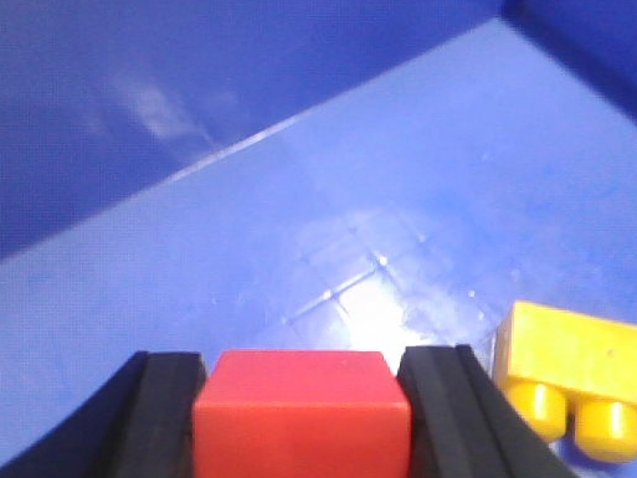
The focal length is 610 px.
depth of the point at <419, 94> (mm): 399
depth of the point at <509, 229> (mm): 342
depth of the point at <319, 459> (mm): 91
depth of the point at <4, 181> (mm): 292
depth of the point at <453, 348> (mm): 109
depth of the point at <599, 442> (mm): 257
